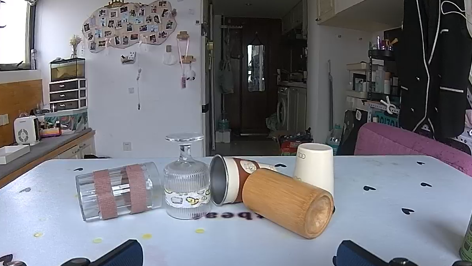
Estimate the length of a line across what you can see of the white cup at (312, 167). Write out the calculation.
Real size ≈ 6.0 cm
Edge pixels: (295, 164), (333, 171)
Size in pixels = √((333 - 295)² + (171 - 164)²) = 39 px
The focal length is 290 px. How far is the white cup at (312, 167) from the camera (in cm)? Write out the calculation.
Depth = focal length × real size / size in pixels = 290 × 6.0 / 39 = 44.6 cm
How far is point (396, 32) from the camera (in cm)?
175.1
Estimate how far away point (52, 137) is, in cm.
208.5
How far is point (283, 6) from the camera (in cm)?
331.5
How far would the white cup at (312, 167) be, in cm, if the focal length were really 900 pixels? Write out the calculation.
Depth = focal length × real size / size in pixels = 900 × 6.0 / 39 = 138.5 cm
